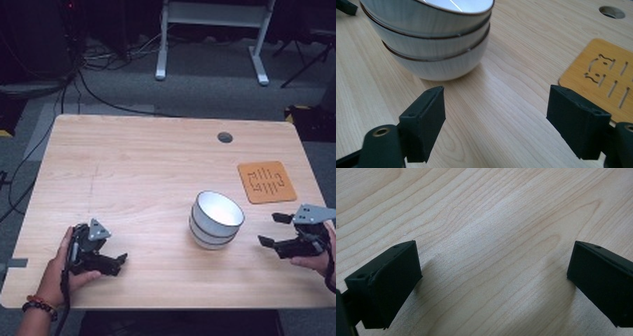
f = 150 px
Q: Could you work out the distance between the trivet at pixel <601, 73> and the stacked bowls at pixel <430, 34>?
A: roughly 22.8 cm
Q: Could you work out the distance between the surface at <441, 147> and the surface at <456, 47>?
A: roughly 10.0 cm
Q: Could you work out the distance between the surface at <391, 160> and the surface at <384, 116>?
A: roughly 14.7 cm
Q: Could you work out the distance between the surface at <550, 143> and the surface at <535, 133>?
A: roughly 1.7 cm
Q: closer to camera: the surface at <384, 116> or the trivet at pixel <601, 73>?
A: The surface at <384, 116> is nearer the lens.
